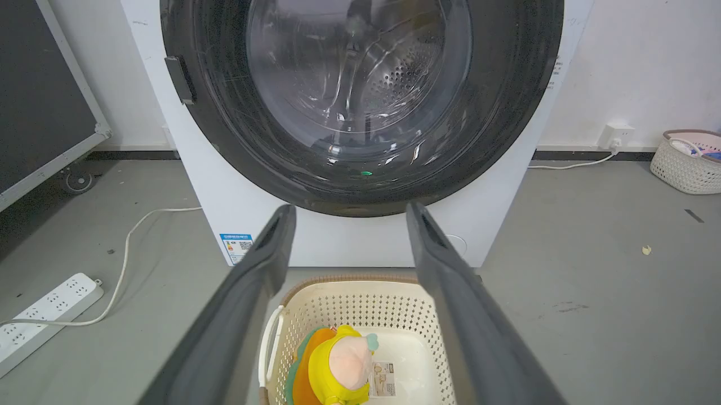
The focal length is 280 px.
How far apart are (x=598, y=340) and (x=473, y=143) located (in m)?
0.519

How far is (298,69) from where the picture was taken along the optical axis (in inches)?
15.91

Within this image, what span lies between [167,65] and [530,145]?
1.791ft

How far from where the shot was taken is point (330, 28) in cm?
37.3

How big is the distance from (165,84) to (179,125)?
6.5cm

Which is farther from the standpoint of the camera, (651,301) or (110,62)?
(110,62)

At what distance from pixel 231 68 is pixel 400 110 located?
0.254 meters

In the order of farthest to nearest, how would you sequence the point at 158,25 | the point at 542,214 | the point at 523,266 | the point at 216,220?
the point at 542,214
the point at 523,266
the point at 216,220
the point at 158,25

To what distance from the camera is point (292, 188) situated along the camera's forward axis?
0.458 metres

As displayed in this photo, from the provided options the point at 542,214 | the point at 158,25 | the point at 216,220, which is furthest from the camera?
the point at 542,214

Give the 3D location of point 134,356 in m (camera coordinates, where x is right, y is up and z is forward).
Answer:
(-0.437, -0.320, 0.525)

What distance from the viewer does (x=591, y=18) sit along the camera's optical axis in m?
0.754

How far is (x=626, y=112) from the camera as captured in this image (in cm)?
93.4

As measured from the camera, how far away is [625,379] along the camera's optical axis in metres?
0.474

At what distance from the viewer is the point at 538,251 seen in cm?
72.0

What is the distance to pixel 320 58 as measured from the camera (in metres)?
0.398

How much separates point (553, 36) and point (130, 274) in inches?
37.95

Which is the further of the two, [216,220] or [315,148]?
[216,220]

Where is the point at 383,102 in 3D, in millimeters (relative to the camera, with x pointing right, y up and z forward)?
(45, 150, 435)

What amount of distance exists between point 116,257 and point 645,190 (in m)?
1.694

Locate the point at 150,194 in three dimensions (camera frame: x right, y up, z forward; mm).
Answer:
(-715, 7, 943)

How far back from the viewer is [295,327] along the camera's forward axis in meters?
0.479
